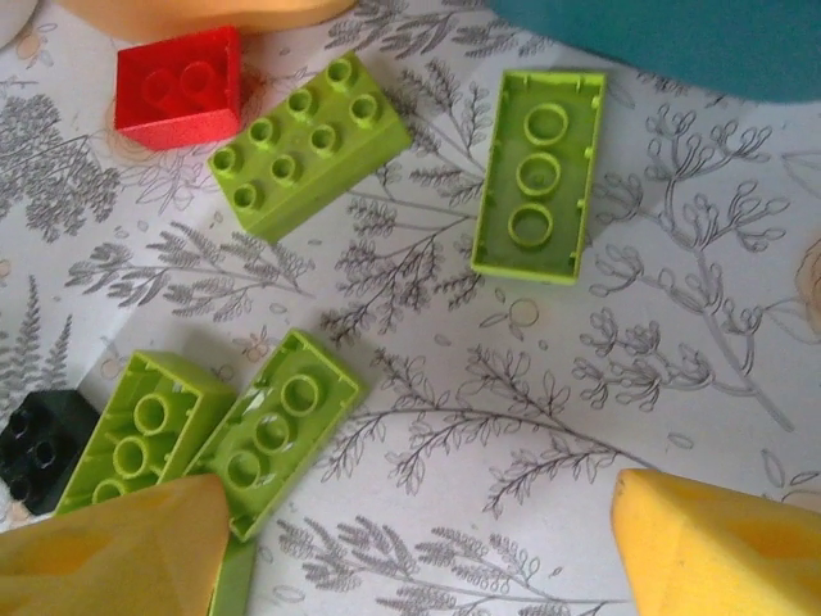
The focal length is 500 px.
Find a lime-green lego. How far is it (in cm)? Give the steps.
Position in the image: (531, 225)
Edge pixels: (524, 278), (553, 72)
Apparent size = √((553 − 524)² + (278 − 72)²) = 208 px
Real size ≈ 6.5 cm
Depth = focal length × real size ÷ apparent size = 500 × 6.5 ÷ 208 = 15.6 cm
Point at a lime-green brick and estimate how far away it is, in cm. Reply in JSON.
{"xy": [169, 403], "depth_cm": 16.3}
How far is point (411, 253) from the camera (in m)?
0.17
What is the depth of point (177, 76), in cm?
17.7
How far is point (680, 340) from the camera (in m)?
0.15
